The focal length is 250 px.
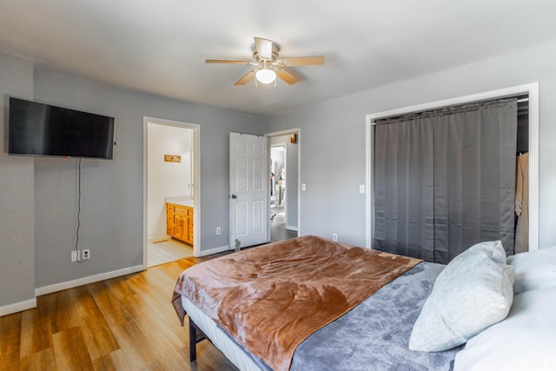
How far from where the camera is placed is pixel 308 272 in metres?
1.80

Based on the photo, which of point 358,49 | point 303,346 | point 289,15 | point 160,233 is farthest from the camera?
point 160,233

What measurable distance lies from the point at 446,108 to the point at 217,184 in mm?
3378

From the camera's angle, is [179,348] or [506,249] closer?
[179,348]

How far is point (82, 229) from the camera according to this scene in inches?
121

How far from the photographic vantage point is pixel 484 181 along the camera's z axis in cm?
258

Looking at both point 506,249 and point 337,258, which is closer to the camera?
point 337,258

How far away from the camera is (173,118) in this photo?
150 inches

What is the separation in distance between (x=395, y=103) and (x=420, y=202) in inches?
49.9

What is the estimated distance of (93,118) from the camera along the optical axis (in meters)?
2.82

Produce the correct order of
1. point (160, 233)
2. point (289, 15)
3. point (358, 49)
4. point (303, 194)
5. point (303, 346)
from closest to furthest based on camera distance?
point (303, 346), point (289, 15), point (358, 49), point (303, 194), point (160, 233)

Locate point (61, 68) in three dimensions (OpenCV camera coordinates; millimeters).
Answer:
(-2323, -1257, 2729)

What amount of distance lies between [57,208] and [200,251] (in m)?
1.93

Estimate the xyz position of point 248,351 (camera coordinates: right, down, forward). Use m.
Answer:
(-0.14, 0.80, 1.23)

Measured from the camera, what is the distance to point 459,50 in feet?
7.74

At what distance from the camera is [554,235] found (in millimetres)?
2258

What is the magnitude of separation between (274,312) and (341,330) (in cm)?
33

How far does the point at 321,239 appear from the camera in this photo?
8.55ft

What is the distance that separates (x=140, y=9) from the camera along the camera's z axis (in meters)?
1.78

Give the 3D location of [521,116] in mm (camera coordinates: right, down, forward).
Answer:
(2415, -680, 2523)

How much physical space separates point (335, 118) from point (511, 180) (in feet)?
7.08

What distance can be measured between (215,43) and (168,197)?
396 cm

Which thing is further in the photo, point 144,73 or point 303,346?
point 144,73
